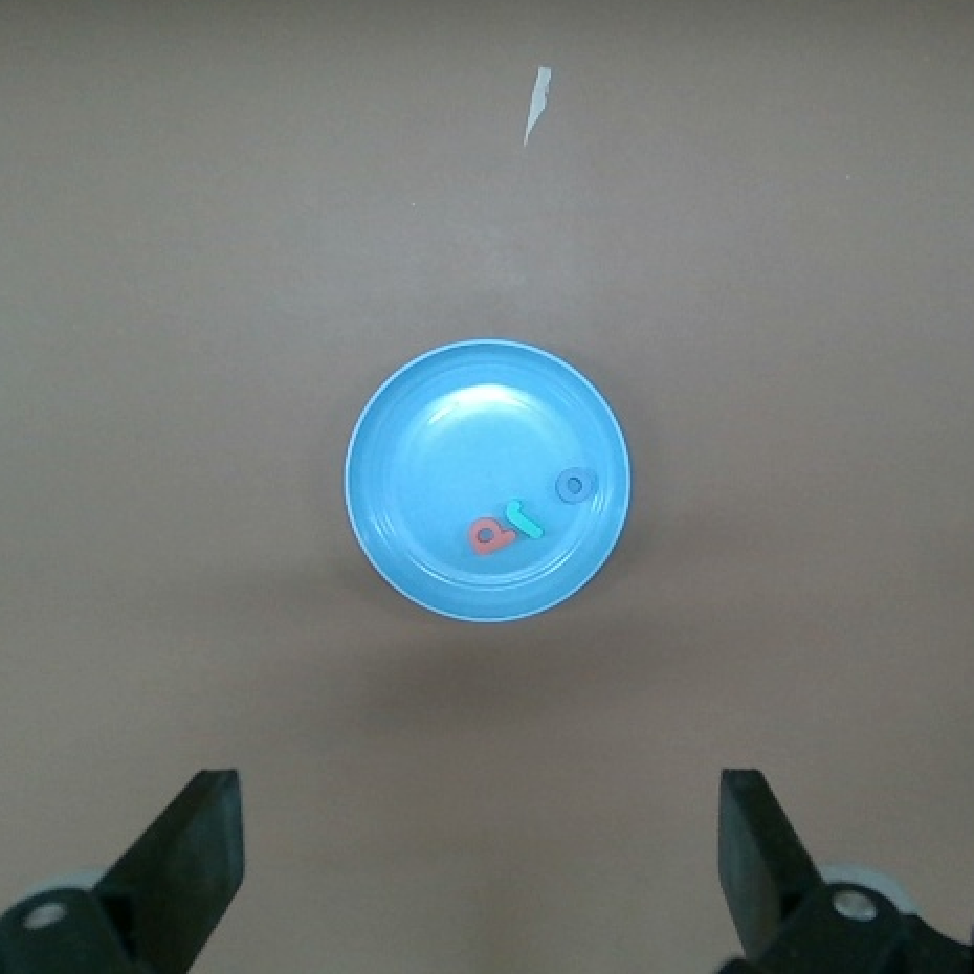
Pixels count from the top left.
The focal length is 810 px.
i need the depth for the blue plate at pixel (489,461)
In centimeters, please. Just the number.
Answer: 58.4
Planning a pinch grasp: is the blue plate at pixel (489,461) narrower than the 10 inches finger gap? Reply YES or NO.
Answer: YES
